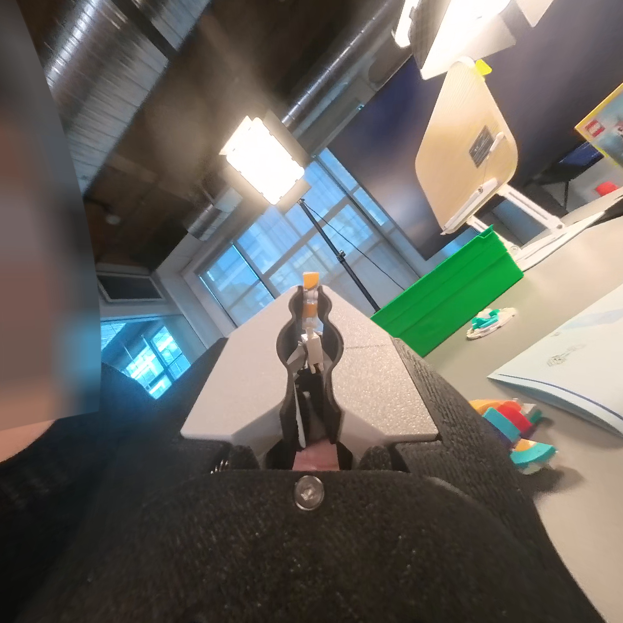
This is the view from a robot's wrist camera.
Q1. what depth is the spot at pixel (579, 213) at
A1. 604 millimeters

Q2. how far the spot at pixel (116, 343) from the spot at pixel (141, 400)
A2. 3939 millimeters

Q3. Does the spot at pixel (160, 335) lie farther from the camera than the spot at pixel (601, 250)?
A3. yes

